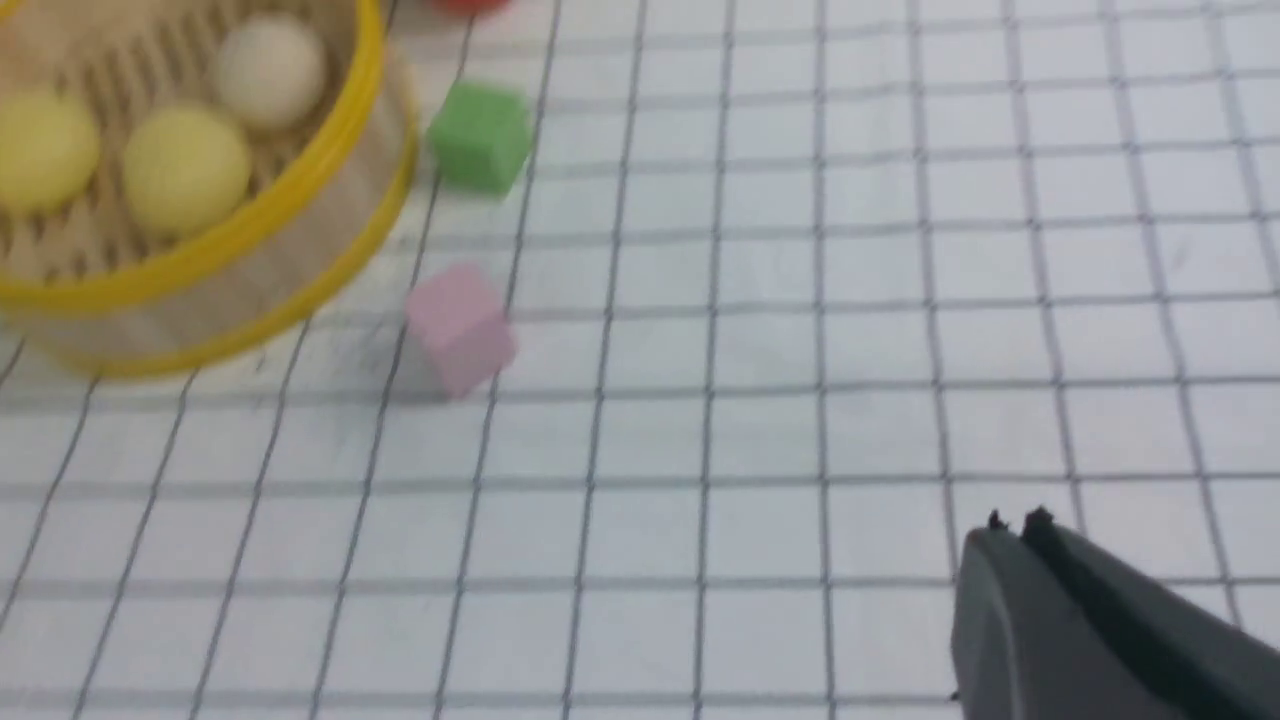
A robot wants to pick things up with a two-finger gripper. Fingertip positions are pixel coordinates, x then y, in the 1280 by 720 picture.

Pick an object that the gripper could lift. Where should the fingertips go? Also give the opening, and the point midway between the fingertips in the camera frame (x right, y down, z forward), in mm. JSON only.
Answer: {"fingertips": [[410, 371], [526, 306]], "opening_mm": 59, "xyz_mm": [-84, -17, 402]}

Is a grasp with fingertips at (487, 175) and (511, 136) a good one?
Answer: No

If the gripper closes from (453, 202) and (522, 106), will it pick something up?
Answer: Yes

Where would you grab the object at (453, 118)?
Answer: [[447, 213], [527, 97]]

